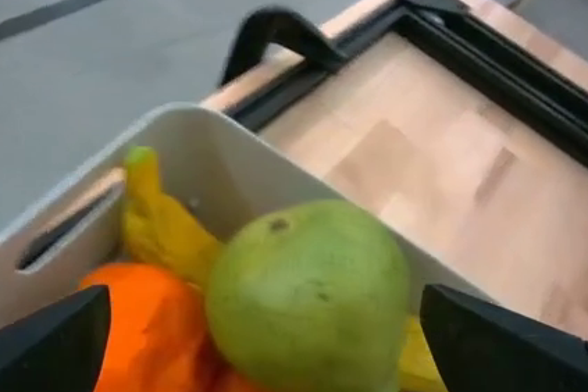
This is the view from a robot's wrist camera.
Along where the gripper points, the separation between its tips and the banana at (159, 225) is 3.3 inches.
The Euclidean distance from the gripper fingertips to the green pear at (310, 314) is 1.4 inches.
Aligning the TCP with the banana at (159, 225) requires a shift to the left.
